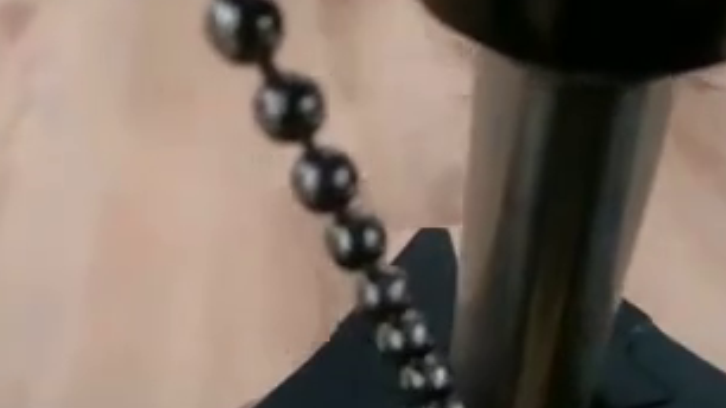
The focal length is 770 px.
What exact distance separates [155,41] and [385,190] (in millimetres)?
142

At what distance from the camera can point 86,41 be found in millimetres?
338

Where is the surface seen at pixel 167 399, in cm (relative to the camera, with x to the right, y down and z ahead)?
(-4.9, 4.9, 20.2)

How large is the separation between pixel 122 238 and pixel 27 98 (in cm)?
9.7

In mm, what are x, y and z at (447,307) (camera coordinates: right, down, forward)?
(9, 10, 79)

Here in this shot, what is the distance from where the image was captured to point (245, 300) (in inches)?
8.91

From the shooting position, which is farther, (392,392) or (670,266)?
(670,266)

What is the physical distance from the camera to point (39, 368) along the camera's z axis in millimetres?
211

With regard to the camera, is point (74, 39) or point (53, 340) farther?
point (74, 39)

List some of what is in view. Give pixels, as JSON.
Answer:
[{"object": "bead chain", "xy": [290, 110]}]

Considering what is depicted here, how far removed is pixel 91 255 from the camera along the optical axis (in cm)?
24.2

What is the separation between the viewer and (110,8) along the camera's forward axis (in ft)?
1.18

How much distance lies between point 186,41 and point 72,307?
148 mm

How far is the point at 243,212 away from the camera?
0.834ft

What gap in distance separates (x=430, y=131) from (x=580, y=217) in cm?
23.2

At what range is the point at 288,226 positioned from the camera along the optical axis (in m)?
0.25

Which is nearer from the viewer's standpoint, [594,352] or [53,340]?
[594,352]

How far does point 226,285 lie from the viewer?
0.23 m
